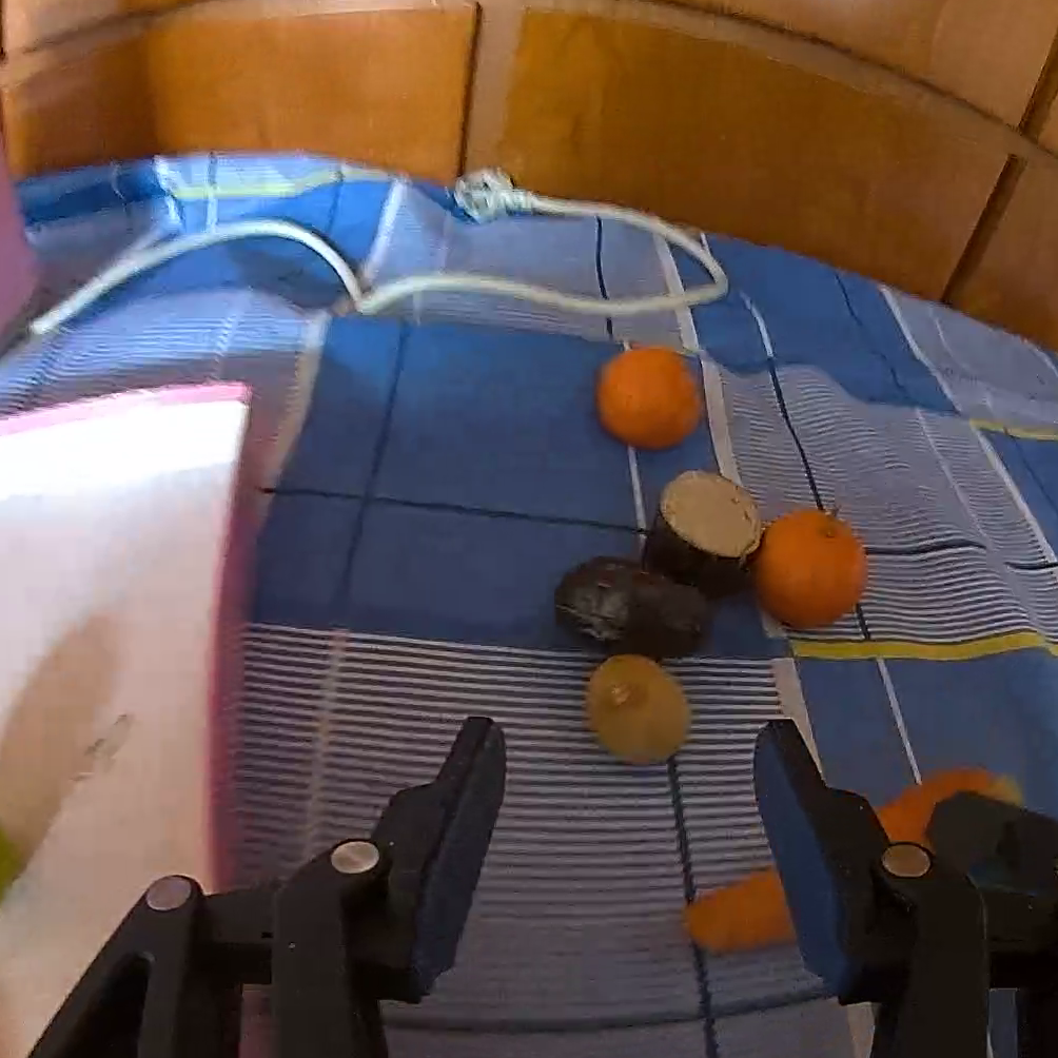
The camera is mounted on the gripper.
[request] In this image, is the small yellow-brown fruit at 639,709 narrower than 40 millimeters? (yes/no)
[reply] Yes.
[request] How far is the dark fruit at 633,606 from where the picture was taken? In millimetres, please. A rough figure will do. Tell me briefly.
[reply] That's 168 millimeters.
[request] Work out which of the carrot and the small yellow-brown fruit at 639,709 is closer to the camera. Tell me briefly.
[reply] Closer: the carrot
